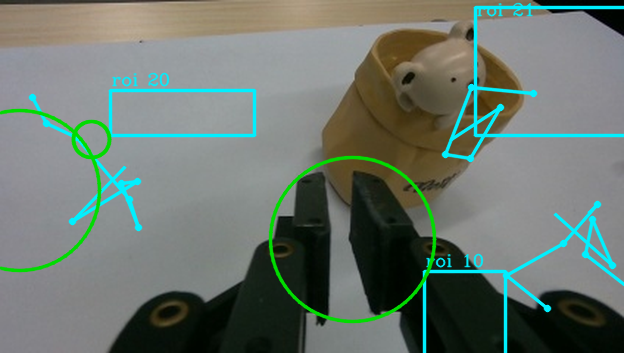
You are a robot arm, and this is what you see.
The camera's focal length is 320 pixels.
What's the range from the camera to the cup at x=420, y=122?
It's roughly 5.2in from the lens.
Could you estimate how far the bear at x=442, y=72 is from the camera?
About 4.3in.
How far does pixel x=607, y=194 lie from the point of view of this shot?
Depth: 9.4in.
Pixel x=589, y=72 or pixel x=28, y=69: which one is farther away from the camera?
Pixel x=589, y=72.
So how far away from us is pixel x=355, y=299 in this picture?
I'd estimate 6.0in.
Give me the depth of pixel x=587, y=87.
About 13.3in from the camera.
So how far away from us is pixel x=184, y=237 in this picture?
Estimated at 6.1in.
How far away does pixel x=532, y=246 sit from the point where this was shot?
7.7in or so.
